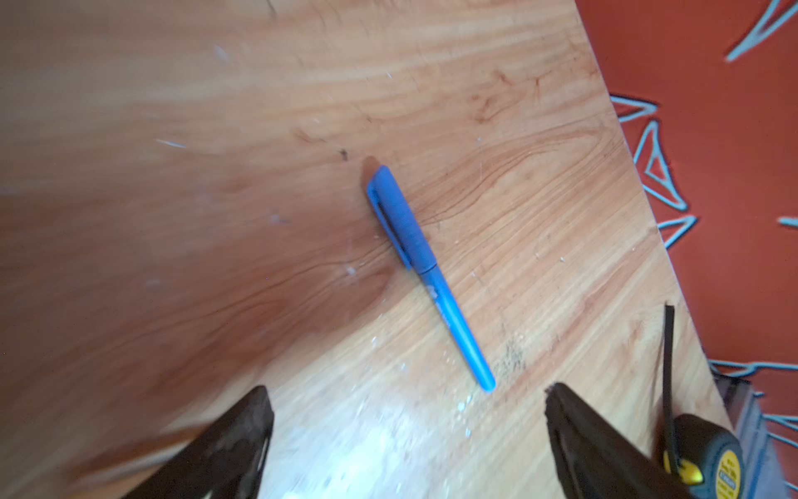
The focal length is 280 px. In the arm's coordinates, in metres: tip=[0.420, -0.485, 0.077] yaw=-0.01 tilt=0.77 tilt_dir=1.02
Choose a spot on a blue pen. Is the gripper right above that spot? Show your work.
Blue pen: at (386, 198)
Spot straight below the gripper: (354, 365)
Gap right in the image ~ 0.012 m
Gap up in the image ~ 0.080 m
Image right, in the arm's axes = (cos(yaw), sin(yaw)) = (cos(-0.01), sin(-0.01)) = (1.000, -0.010)
Image up, in the arm's axes = (-sin(yaw), cos(yaw)) = (0.010, 1.000)
Move = gap right * image right + gap up * image up = 0.012 * (1.000, -0.010) + 0.080 * (0.010, 1.000) = (0.013, 0.080) m
Goal = tip + move = (0.420, -0.485) + (0.013, 0.080) = (0.433, -0.405) m
Length of the move = sqrt(0.013**2 + 0.080**2) = 0.081 m
Lined up (within 0.02 m)? 0.081 >= 0.02, so no
